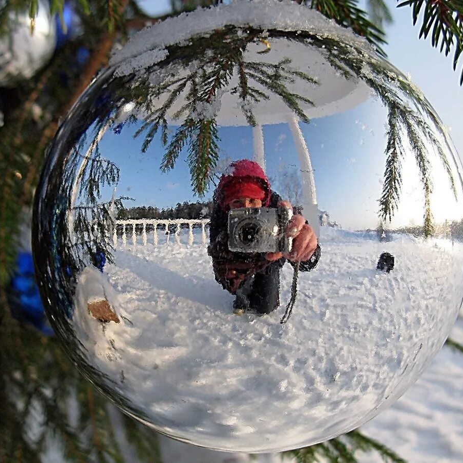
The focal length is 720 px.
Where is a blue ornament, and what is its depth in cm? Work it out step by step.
Location: (28, 295)
Opposite edges: (18, 253), (45, 335)
Span in pixels = sqrt((45 - 18)^2 + (335 - 253)^2) = 86 px
True span ≈ 6.0 cm
Distance from the camera = focal length * true span / span in pixels = 720 * 6.0 / 86 = 50.2 cm
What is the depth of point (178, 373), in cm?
22.9
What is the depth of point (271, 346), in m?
0.22
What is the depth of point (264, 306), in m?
0.21
